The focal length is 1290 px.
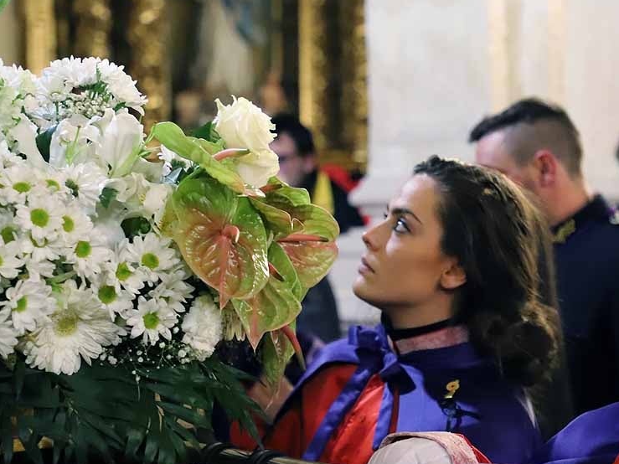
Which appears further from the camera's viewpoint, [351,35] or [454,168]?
[351,35]

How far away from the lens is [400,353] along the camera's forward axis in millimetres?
2686

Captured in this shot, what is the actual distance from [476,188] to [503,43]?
294cm

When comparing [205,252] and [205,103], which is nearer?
[205,252]

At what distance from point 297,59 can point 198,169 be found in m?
8.87

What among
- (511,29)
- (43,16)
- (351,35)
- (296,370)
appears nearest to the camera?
(296,370)

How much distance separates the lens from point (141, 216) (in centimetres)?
174

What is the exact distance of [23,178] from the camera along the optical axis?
5.31ft

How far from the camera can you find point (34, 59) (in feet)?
29.1

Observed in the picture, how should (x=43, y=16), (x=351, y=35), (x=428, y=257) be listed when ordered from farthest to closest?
(x=351, y=35)
(x=43, y=16)
(x=428, y=257)

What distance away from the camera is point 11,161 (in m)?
1.65

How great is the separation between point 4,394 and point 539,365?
51.0 inches

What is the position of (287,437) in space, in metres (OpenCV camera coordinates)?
(-0.05, 0.44, 2.79)

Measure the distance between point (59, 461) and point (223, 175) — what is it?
0.56 meters

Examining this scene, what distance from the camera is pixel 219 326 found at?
174 cm

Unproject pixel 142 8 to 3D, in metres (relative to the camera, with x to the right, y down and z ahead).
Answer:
(-1.22, -1.64, 9.54)

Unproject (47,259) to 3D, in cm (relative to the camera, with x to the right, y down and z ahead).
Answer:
(-32, 3, 161)

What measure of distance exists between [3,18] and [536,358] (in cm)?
704

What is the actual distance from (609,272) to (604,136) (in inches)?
73.4

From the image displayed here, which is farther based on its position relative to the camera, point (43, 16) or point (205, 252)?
point (43, 16)

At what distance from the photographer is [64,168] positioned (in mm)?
1674

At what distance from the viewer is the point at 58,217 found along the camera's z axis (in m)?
1.61

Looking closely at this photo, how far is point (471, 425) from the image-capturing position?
99.1 inches
